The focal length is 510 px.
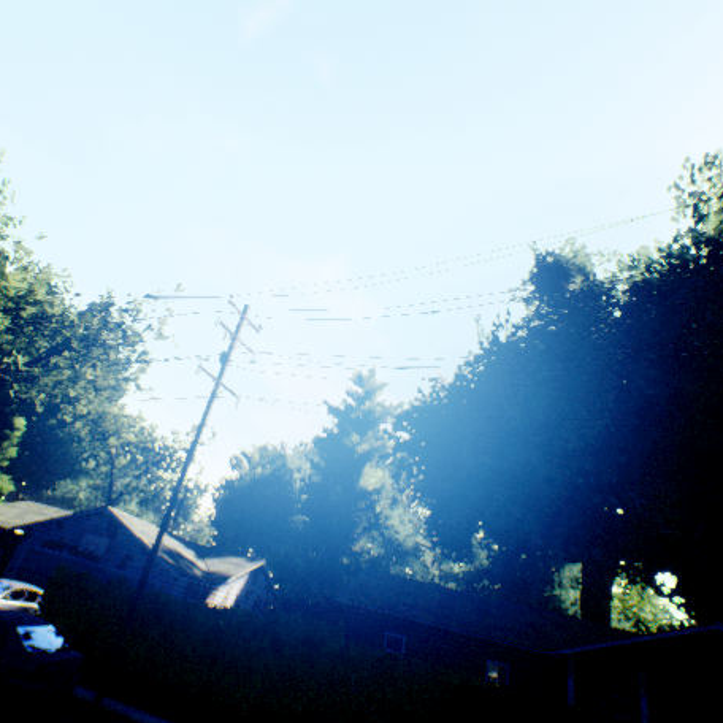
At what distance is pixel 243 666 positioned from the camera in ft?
49.6

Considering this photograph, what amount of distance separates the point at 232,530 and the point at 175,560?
143 ft

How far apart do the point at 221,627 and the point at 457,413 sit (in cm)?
2250

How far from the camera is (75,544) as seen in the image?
91.4 ft

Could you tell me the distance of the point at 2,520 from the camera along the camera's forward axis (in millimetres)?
34276

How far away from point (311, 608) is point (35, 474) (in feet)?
167

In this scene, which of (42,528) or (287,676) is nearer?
(287,676)

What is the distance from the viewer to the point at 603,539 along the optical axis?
2838 cm

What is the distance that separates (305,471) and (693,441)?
147 feet

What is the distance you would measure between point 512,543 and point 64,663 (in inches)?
1235

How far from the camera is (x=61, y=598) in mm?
16675

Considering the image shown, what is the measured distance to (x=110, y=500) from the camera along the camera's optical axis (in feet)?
178

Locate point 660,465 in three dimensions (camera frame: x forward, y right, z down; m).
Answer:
(25.96, 14.19, 4.83)

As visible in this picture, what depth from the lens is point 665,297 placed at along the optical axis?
30.0 metres

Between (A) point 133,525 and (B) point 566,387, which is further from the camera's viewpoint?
(A) point 133,525

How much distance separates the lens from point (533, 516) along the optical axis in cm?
2953

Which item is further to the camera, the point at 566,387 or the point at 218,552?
the point at 218,552

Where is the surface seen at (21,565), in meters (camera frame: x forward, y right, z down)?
(27.90, -18.90, 11.19)

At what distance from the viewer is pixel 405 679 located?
1426cm

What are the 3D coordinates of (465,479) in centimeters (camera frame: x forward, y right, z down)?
(3101, 595, 678)

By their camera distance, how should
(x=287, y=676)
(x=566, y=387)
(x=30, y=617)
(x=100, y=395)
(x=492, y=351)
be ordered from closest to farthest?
(x=30, y=617)
(x=287, y=676)
(x=566, y=387)
(x=492, y=351)
(x=100, y=395)

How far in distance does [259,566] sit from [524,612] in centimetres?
1732

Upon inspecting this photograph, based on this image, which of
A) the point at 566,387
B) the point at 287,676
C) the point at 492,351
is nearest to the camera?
the point at 287,676
